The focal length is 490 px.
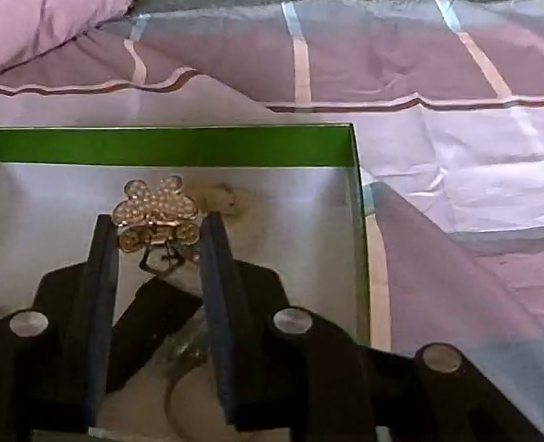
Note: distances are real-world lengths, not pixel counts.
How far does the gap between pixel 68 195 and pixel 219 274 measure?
0.294 meters

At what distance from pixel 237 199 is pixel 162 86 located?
0.668 feet

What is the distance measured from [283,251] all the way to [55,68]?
0.381 m

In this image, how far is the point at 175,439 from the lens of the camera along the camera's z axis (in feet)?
0.793

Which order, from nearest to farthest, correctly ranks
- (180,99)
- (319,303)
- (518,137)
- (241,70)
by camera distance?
(319,303)
(518,137)
(180,99)
(241,70)

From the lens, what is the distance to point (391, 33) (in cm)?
51.9

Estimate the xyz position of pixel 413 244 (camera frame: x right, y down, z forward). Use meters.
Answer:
(0.091, 0.018, 0.311)

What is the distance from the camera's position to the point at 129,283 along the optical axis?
0.294m

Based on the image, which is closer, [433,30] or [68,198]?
[68,198]

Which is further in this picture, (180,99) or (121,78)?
(121,78)

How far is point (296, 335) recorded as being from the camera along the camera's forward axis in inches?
3.34

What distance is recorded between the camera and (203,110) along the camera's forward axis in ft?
1.399

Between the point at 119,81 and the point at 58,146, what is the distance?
18.9 cm

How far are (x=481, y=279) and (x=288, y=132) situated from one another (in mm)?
154

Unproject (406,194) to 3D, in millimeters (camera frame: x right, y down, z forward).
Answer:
(100, -15, 357)

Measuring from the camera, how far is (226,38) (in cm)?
53.9

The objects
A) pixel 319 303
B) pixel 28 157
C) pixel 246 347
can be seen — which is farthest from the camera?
pixel 28 157

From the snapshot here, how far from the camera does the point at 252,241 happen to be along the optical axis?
1.068 feet

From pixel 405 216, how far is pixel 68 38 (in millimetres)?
472

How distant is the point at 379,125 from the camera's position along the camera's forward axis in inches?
16.41

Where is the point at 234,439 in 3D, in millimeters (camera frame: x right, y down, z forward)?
(-14, 115, 241)

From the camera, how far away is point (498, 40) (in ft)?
1.636

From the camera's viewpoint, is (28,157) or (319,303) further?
(28,157)
